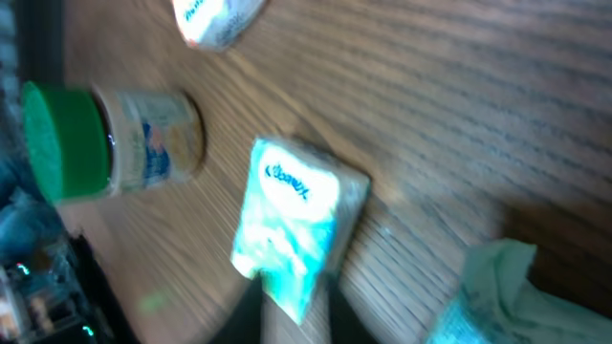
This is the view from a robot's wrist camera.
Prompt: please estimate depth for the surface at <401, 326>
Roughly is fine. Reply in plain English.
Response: Somewhere near 14cm.

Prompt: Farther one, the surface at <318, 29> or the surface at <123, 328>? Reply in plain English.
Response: That's the surface at <123, 328>.

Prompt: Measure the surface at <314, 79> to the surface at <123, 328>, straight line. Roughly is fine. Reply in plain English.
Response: ~41cm

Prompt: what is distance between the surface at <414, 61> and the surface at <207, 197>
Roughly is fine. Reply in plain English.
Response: My estimate is 17cm.

